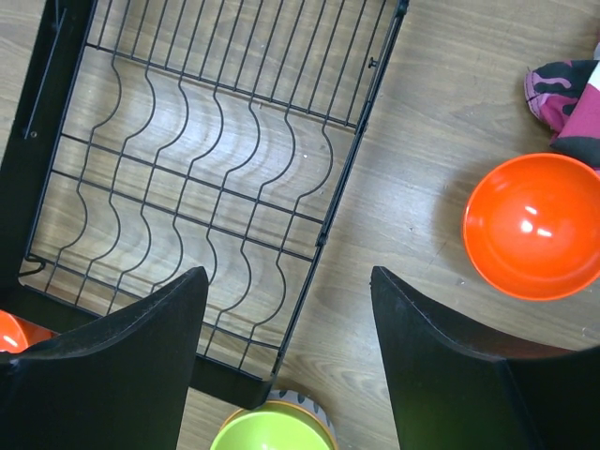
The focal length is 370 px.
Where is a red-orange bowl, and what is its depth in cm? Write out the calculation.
Position in the image: (532, 215)
Endpoints: (531, 155), (531, 300)
Size in pixels = 300 - 155 = 145 px
Real size: about 11.2 cm
Distance from the camera = focal length * real size / size in pixels = 370 * 11.2 / 145 = 28.6 cm
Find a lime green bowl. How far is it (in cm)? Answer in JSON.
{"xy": [257, 430], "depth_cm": 31.7}
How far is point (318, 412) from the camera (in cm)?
32.4
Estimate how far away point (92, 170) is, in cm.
38.1
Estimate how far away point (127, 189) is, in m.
0.378
